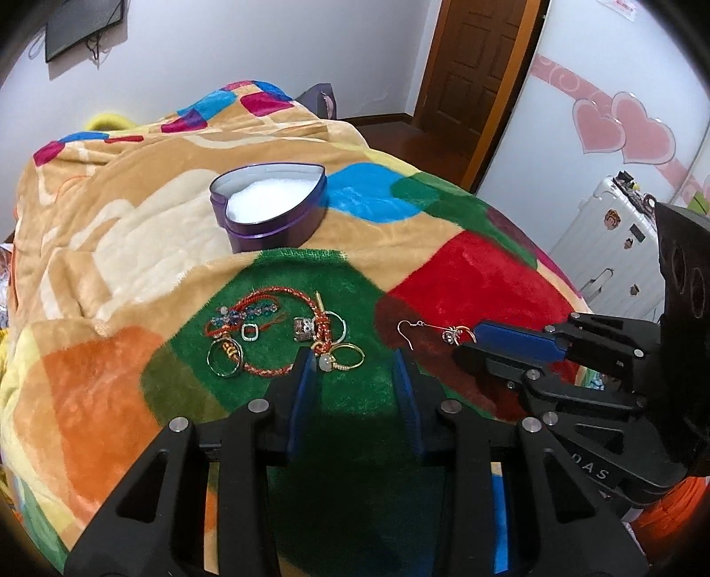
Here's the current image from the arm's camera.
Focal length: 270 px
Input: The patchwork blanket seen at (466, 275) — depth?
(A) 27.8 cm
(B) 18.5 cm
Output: B
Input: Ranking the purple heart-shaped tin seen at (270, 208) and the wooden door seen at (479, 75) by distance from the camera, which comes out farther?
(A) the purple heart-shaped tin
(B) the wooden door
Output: B
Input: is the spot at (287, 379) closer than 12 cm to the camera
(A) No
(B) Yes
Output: B
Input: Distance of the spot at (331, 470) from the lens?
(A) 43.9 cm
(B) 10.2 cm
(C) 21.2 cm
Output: B
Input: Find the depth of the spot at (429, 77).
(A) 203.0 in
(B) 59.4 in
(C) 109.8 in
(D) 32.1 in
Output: B
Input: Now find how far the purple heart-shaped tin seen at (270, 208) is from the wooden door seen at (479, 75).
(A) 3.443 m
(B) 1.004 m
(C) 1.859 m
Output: C
